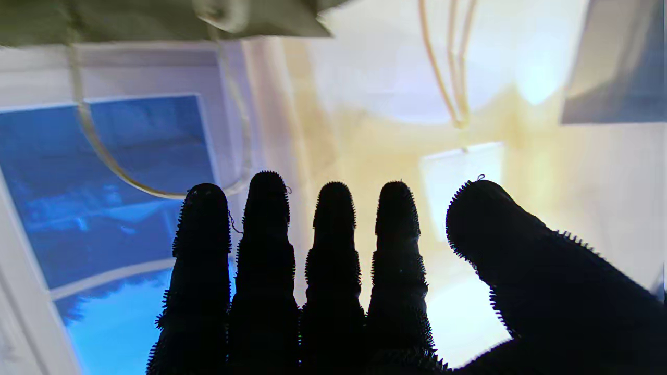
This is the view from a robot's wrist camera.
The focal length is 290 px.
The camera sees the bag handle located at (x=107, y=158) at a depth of 32.4cm.
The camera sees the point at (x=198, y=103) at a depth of 35.4cm.
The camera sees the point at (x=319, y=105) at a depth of 43.1cm.
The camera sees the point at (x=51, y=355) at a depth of 32.5cm.
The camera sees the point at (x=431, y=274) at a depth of 60.8cm.
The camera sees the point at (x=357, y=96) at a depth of 46.1cm.
